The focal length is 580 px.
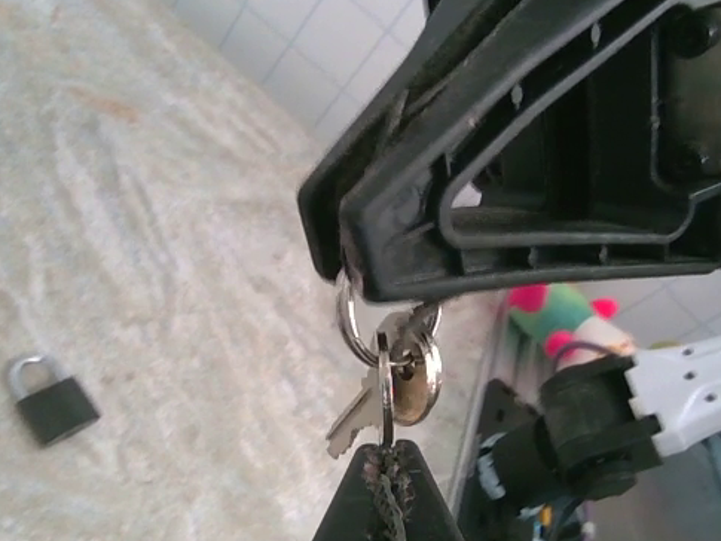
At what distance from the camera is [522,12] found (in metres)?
0.085

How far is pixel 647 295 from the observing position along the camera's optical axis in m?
0.704

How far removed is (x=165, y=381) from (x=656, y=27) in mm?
343

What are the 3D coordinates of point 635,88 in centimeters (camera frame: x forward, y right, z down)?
(9.9, 4.8, -3.2)

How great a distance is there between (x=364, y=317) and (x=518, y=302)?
21.0cm

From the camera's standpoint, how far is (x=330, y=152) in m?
0.081

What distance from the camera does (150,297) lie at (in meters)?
0.399

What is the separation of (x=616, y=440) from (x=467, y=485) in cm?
12.9

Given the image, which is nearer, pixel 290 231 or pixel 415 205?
pixel 415 205

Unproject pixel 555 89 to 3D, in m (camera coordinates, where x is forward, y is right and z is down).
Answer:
(0.081, 0.027, -0.025)

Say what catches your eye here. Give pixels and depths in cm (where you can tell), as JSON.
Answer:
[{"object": "key ring", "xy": [350, 324]}, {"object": "small dark padlock", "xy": [49, 399], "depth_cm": 31.4}]

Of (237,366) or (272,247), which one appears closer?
(237,366)

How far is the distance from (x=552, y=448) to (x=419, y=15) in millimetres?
452

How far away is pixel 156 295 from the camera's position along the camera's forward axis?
40.3 centimetres

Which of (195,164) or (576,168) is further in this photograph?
(195,164)

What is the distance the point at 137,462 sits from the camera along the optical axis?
33.0 centimetres

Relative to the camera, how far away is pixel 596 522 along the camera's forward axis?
0.539 meters

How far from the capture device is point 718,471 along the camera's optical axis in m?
0.726
